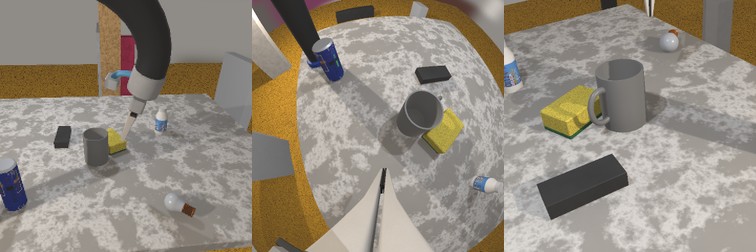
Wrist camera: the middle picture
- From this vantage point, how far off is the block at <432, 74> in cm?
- 30.5 cm.
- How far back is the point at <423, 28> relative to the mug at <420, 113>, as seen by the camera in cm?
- Something like 10.2 cm.
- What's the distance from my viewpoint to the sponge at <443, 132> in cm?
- Around 25.4 cm.
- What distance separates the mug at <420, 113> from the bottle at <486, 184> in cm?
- They're about 28.3 cm apart.
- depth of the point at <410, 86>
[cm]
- The camera is 32.4 cm from the point at <410, 86>.
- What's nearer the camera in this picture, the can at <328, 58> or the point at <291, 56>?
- It looks like the can at <328, 58> is nearer.
